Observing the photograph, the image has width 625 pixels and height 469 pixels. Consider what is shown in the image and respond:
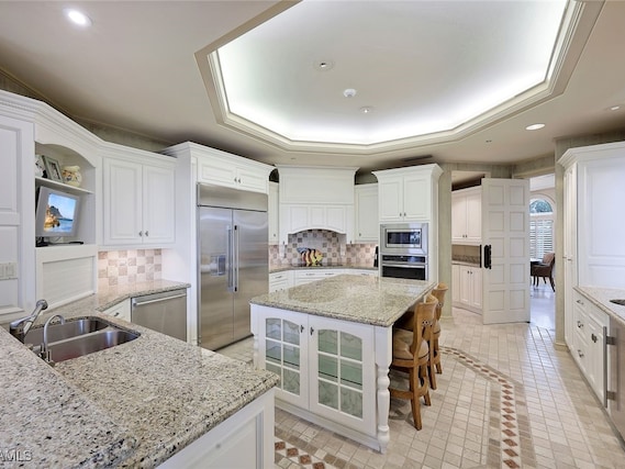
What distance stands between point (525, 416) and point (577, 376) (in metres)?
1.11

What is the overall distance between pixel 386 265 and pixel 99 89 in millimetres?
3971

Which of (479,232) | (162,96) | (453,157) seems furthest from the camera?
(479,232)

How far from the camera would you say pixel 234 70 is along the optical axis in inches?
97.7

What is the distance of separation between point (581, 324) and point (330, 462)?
2590 millimetres

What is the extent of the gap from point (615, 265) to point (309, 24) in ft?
11.3

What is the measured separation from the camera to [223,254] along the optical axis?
11.7 feet

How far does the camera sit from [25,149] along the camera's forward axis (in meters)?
1.85

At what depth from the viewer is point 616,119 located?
9.91 feet

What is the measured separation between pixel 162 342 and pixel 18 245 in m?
1.21

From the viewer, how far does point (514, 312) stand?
186 inches

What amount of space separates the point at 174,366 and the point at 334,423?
4.55ft

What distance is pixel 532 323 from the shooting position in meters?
4.71

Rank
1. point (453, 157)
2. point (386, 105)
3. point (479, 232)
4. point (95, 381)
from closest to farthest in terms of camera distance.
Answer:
point (95, 381)
point (386, 105)
point (453, 157)
point (479, 232)

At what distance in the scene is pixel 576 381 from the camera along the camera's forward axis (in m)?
2.82

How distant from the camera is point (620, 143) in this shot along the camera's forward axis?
2823 mm

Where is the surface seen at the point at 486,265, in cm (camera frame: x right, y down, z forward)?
(267, 48, 471)

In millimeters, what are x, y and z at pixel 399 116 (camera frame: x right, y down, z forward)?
(986, -1341, 3469)

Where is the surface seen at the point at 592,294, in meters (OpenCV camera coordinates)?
(2.29, 0.50, 2.52)

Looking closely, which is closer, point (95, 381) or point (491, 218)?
point (95, 381)

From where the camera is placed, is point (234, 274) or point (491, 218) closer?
point (234, 274)

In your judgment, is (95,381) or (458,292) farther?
(458,292)

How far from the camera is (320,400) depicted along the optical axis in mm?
2144
